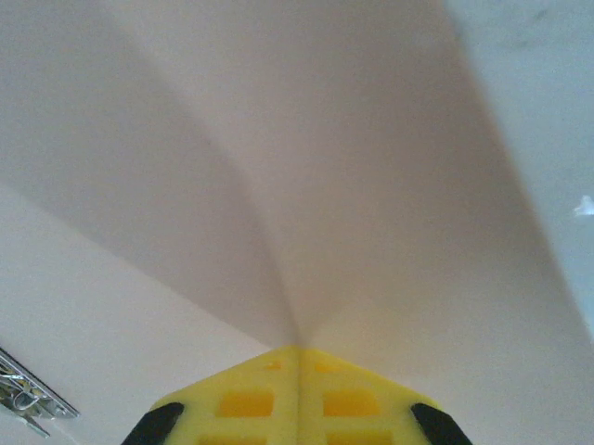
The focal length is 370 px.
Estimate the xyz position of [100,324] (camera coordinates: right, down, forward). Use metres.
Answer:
(-0.067, 0.033, 0.123)

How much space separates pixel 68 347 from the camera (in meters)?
0.142

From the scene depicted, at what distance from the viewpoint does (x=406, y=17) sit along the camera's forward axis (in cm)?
4.9

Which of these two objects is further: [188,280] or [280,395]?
[188,280]

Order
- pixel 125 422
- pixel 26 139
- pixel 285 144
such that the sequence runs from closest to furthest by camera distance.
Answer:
pixel 285 144 < pixel 26 139 < pixel 125 422

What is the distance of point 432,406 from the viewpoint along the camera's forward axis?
0.064 meters

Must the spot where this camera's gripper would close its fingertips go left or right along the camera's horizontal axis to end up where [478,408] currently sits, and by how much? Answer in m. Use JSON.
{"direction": "right", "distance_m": 0.043}

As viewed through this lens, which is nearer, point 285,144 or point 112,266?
point 285,144

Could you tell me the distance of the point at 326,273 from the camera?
0.078 meters

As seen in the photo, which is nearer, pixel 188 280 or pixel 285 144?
pixel 285 144

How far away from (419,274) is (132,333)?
0.096 m

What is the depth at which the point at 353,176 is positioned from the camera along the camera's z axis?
64mm

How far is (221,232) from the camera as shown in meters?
0.082

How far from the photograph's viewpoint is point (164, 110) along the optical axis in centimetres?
6.9

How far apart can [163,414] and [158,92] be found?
57 mm

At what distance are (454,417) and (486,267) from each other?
4.9 cm

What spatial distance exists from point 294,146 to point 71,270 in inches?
3.42

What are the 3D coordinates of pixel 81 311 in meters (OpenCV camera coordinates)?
(-0.073, 0.029, 0.123)

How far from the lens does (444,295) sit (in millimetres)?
72

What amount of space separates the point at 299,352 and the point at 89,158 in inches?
2.60

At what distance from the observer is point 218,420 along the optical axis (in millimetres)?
60

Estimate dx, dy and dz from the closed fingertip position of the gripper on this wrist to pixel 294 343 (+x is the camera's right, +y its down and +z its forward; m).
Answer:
(-0.001, -0.005, 0.002)

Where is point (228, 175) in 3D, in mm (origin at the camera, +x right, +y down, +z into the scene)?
(-13, -10, 72)

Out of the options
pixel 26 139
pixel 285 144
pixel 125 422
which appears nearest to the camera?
pixel 285 144

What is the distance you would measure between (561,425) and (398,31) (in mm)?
90

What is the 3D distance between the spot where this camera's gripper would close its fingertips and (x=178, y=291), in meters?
0.038

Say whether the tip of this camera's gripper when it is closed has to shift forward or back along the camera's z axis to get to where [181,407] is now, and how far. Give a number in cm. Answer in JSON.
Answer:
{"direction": "back", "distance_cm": 3.0}
